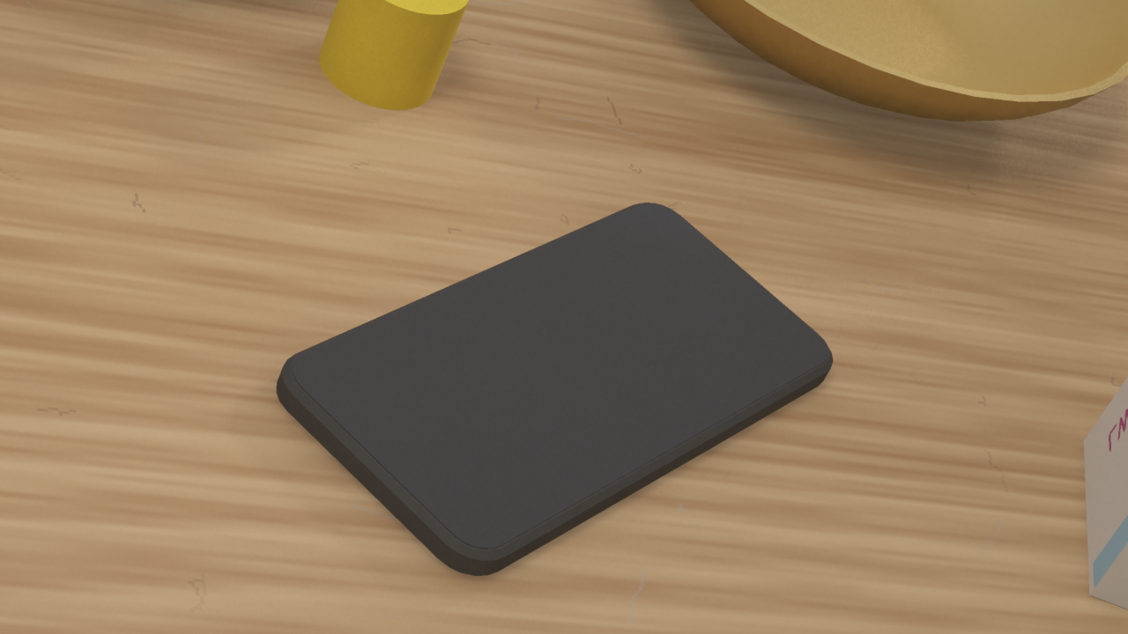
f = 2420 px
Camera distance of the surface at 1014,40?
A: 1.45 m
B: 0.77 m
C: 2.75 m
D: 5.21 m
B
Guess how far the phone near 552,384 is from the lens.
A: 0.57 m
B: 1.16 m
A
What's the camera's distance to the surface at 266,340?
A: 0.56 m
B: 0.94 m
A
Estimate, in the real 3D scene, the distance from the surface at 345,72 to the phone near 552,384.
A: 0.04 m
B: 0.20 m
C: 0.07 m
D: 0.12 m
D
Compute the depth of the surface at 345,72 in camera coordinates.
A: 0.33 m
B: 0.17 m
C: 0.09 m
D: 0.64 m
D
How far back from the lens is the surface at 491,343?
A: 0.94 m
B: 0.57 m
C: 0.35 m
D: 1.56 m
B
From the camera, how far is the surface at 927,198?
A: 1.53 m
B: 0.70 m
B
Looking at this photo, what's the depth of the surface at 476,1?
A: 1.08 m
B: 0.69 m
B
